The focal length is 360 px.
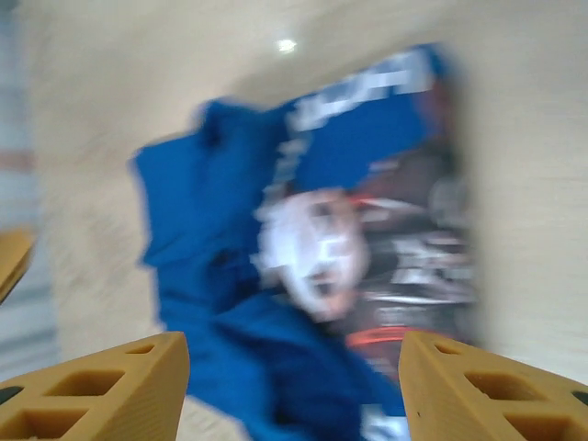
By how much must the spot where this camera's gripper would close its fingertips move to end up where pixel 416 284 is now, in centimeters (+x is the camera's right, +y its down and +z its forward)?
(6.3, 0.0, 9.0)

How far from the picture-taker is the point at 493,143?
0.187 meters

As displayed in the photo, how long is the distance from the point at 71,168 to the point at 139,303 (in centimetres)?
22.1

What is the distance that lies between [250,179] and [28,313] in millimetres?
556

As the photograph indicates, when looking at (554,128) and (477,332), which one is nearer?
(554,128)

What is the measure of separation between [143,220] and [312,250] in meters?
0.240

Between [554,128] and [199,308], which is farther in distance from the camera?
[199,308]

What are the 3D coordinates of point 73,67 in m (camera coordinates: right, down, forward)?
(-0.279, -0.193, 0.460)

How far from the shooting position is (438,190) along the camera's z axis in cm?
17.7

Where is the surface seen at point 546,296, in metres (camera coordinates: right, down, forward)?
(0.127, 0.039, 0.179)

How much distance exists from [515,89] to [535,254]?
0.272 feet

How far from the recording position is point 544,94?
172 mm

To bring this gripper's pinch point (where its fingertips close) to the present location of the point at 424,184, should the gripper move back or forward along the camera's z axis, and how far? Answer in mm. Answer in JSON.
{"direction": "forward", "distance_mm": 85}

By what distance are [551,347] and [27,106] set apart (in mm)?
711

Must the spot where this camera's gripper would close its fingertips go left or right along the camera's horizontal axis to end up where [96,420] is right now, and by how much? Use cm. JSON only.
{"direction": "left", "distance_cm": 3.1}

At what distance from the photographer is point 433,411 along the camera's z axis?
7.4cm

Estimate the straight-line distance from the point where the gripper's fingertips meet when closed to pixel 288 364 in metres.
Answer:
0.148

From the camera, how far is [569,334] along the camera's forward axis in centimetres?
17.5

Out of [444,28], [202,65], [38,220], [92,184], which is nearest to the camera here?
[444,28]

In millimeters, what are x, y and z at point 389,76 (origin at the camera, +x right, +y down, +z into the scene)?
(49, -72, 182)

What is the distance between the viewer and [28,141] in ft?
2.015

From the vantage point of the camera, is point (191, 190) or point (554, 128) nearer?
point (554, 128)

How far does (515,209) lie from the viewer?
0.184 metres

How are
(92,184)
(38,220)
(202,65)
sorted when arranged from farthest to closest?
(38,220)
(92,184)
(202,65)

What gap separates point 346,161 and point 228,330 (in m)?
0.138

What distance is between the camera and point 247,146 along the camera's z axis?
0.257 metres

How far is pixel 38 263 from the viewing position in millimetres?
608
